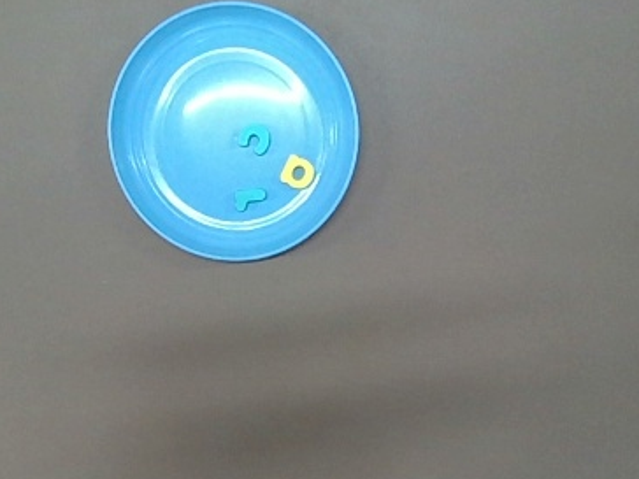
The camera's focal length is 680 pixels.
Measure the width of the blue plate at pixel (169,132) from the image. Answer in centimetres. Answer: Around 19.8 cm across.
